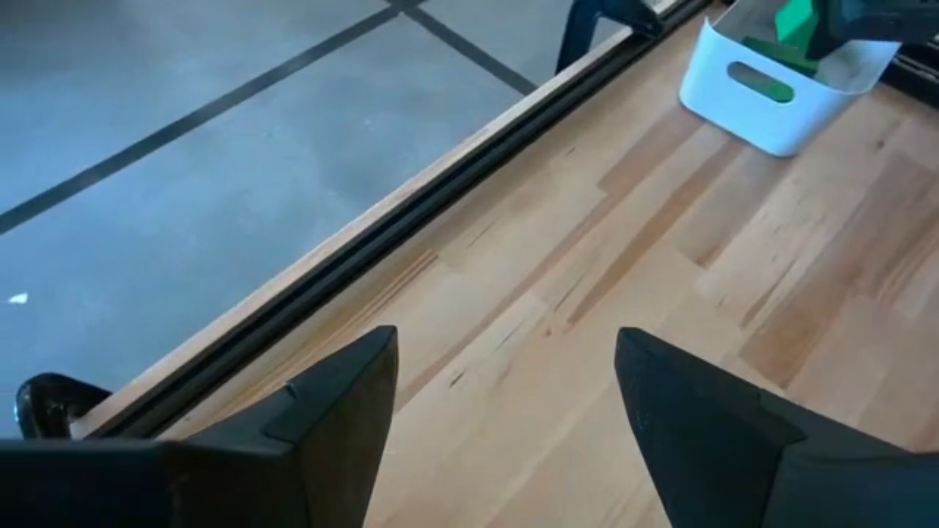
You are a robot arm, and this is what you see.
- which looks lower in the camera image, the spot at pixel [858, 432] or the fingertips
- the spot at pixel [858, 432]
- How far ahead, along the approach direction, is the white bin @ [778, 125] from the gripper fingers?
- approx. 33.5 cm
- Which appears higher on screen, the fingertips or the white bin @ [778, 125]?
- the white bin @ [778, 125]
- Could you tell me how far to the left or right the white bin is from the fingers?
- right: 25.6 cm
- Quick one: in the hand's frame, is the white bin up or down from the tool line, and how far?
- up: 3.3 cm
